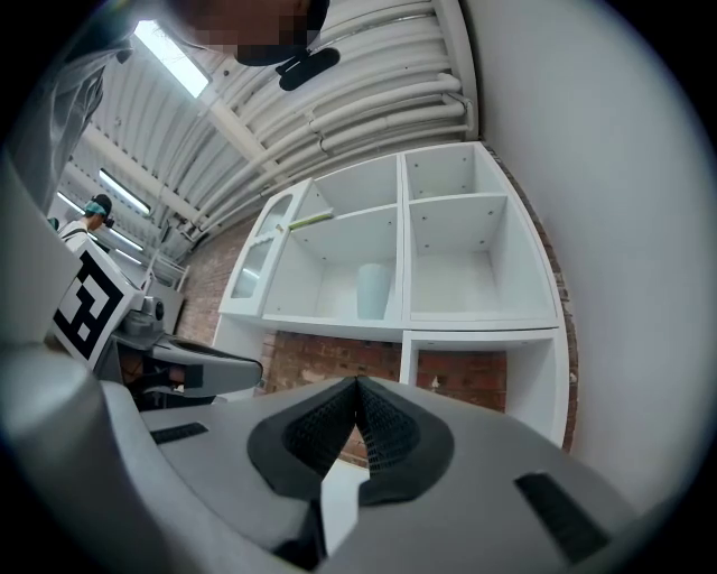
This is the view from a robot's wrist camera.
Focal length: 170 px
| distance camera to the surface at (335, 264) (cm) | 72.8 |
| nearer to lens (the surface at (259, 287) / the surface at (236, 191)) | surface at (259, 287) |
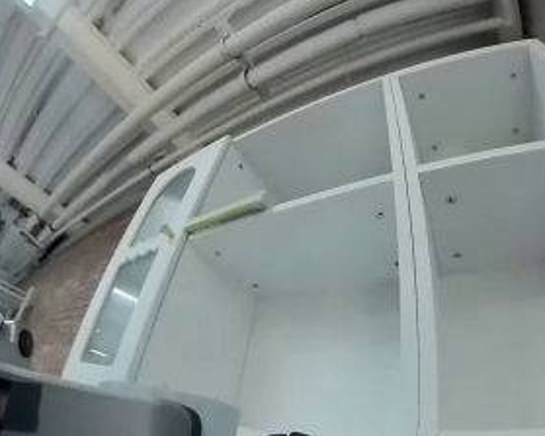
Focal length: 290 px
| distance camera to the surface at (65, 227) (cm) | 241.2 |
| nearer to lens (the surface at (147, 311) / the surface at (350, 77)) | surface at (147, 311) |
